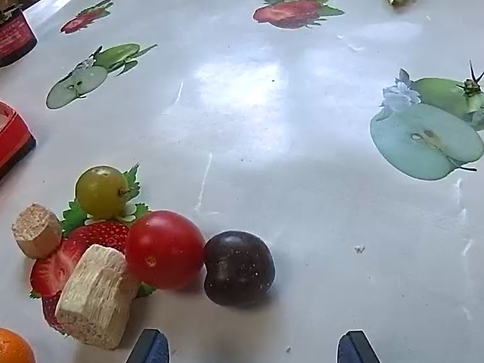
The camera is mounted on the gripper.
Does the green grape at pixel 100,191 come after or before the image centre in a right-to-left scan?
after

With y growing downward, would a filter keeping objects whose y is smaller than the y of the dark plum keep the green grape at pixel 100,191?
yes

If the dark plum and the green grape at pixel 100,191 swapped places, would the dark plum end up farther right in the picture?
no

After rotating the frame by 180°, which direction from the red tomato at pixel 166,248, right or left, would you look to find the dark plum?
left

